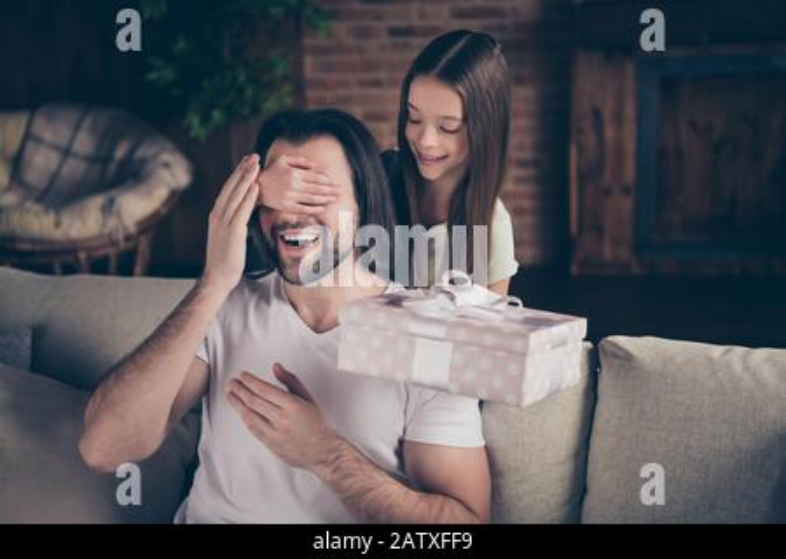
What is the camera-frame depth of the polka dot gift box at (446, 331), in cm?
101.0
